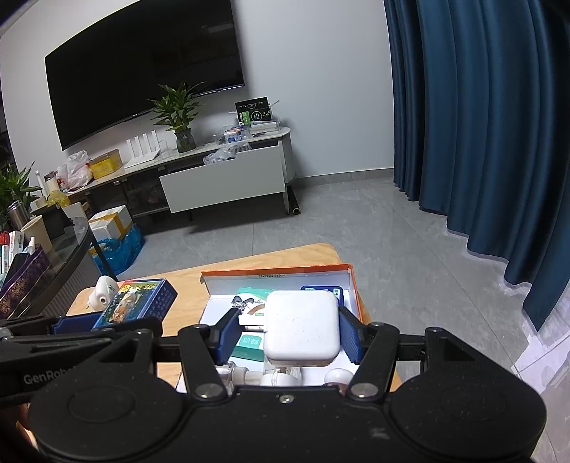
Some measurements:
[INFO] distance camera to the white square charger block (centimetres): 12.1
[INFO] the white square charger block width (real) (centimetres): 3.6
[INFO] the card box camera range (centimetres): 17.0
